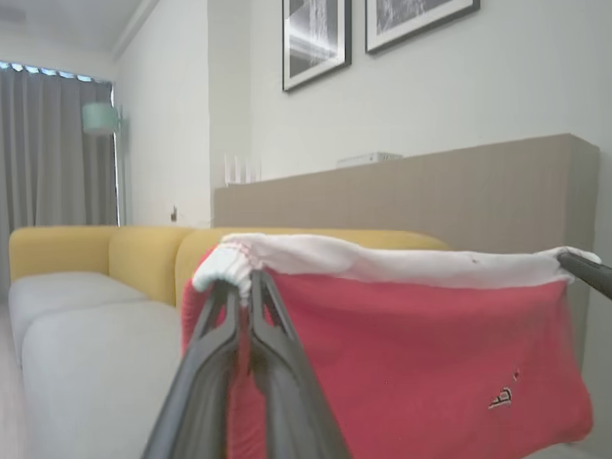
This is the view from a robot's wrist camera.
Operator: I'd like the distance from the camera to the spot at pixel [134, 383].
Options: 143 cm | 69 cm
Robot: 69 cm
Operator: How far apart, point to point, are the spot at pixel [310, 217] and the spot at pixel [134, 383]?
Options: 55 cm | 87 cm
Robot: 87 cm
Operator: So how far is the spot at pixel [309, 179] from the spot at pixel [342, 75]?
Options: 55 cm | 33 cm
Robot: 55 cm
Operator: I want to know how far the spot at pixel [87, 161] is from the camera.
Options: 316 cm | 225 cm
Robot: 316 cm
Operator: Could you estimate how far the spot at pixel [309, 179] is from the camera?
Options: 139 cm | 66 cm
Robot: 139 cm
Operator: Give me the depth of the spot at pixel [310, 217].
Options: 139 cm | 228 cm
Robot: 139 cm
